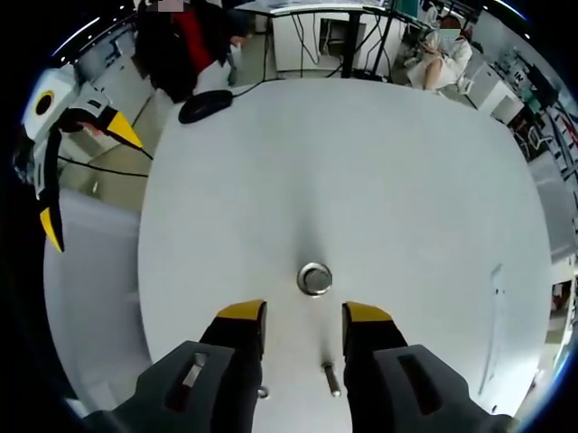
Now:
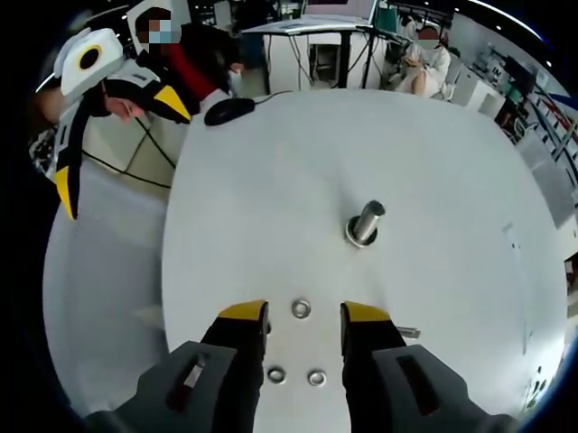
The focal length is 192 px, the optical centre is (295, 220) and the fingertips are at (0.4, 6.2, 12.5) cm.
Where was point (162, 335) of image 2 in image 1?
[142, 336]
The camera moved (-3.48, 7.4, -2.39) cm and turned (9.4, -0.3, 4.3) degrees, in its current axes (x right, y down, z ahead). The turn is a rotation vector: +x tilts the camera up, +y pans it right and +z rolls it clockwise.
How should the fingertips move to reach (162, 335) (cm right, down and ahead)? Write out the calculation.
Match in image 1: (142, 336)
Lens distortion: too large to triangulate
Estimated depth ~ 16.4 cm
Right of the camera ~ -16.8 cm
Down from the camera ~ 14.4 cm
Offset = (right, down, depth) - fingertips = (-16.8, 14.4, 16.4) - (0.4, 6.2, 12.5) = (-17.2, 8.2, 3.9) cm
Between the fingers? no
